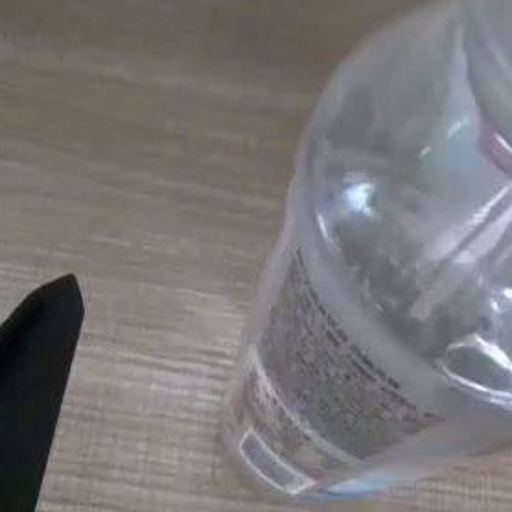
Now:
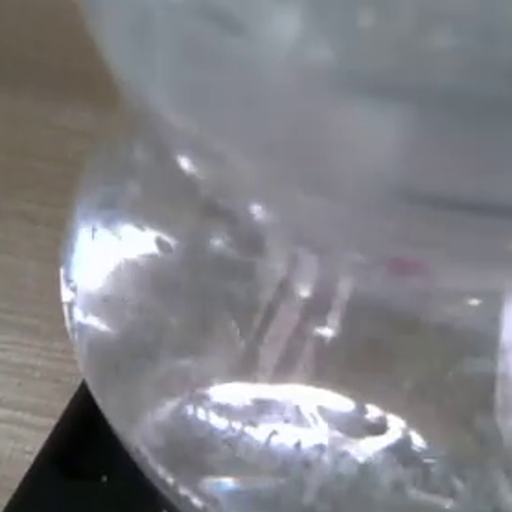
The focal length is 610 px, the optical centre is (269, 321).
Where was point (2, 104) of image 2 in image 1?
out of view
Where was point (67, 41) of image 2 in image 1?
out of view
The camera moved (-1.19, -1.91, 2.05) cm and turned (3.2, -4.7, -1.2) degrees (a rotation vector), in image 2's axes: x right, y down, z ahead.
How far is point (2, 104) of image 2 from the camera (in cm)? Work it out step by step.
Same point in image 1: out of view, so can't triangulate
Estimated depth ≈ 24.6 cm
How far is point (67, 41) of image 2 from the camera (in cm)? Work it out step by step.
Same point in image 1: out of view, so can't triangulate
Estimated depth ≈ 26.2 cm
